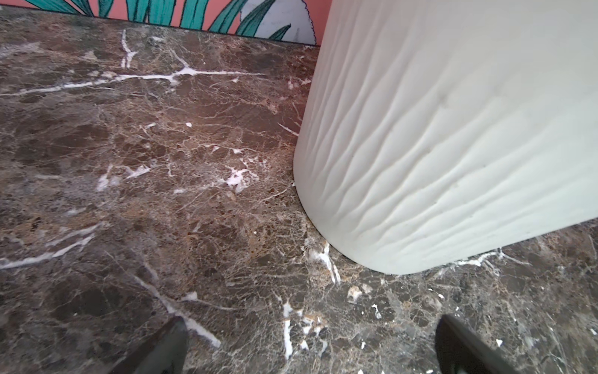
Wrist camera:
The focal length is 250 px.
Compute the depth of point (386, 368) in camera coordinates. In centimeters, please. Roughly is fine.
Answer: 22 centimeters
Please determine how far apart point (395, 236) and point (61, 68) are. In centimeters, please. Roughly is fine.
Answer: 38 centimeters
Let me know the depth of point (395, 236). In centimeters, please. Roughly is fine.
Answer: 18 centimeters
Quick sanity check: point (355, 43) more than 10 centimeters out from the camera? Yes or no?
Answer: yes
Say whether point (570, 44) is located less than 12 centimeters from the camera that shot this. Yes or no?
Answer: yes
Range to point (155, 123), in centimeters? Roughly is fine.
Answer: 28 centimeters
